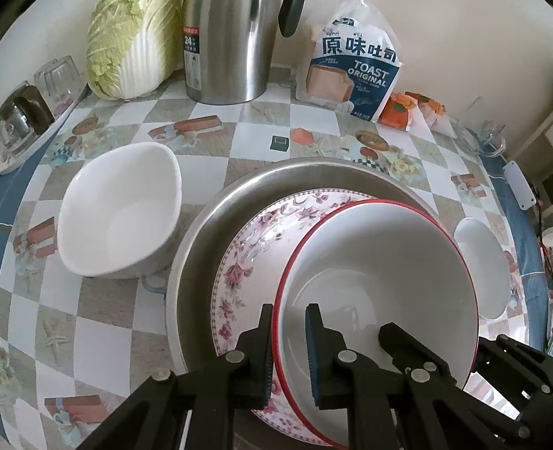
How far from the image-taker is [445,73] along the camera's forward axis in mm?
333

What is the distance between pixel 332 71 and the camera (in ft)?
0.867

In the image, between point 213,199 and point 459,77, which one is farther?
point 459,77

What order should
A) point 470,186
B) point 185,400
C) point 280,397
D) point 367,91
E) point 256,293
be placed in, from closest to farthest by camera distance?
point 185,400 < point 280,397 < point 256,293 < point 367,91 < point 470,186

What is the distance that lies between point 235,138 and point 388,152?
20.6 centimetres

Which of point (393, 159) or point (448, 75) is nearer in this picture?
point (393, 159)

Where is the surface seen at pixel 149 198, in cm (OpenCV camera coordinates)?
(-12.8, -2.9, 21.6)

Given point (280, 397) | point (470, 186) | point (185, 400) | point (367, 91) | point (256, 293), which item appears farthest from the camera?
point (470, 186)

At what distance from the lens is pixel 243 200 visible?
0.170m

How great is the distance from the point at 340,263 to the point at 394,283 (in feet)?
0.132

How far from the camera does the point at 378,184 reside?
195 mm

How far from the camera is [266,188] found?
0.178 meters

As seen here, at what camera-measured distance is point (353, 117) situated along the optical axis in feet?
1.068

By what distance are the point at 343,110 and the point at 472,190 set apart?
10.22 inches

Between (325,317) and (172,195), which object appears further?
(172,195)

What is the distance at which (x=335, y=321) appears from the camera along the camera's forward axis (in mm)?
132

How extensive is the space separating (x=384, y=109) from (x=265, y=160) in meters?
0.217

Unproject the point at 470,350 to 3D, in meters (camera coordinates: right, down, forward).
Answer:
(0.103, 0.064, 0.082)

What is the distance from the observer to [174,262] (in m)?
0.138

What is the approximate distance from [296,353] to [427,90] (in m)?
0.553

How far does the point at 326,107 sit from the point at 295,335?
31.6 cm

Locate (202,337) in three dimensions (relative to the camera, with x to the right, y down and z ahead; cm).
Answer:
(-4.4, 6.4, 12.2)

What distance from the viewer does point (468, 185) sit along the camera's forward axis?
310 mm
